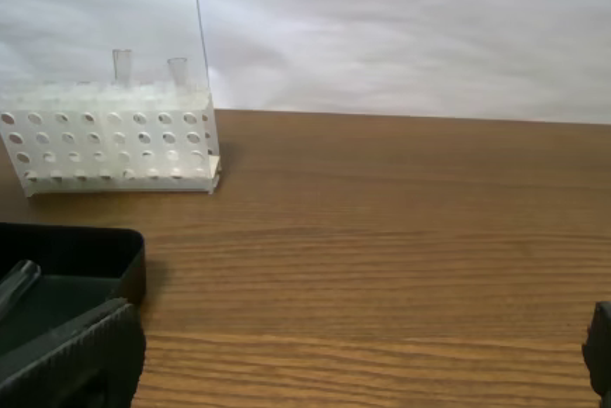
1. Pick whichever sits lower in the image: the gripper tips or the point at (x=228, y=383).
In the image, the point at (x=228, y=383) appears lower than the gripper tips.
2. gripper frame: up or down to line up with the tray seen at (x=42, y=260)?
Move the gripper down.
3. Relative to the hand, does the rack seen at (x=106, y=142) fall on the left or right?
It's left for the rack seen at (x=106, y=142).
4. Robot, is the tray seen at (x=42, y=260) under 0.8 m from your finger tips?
Yes.
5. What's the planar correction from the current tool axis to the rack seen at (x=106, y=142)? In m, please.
The gripper should go 0.240 m left and 0.088 m down.
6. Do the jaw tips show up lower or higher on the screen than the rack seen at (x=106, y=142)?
In the image, the jaw tips appear lower than the rack seen at (x=106, y=142).
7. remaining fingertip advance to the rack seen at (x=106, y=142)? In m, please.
0.309 m along the approach axis.
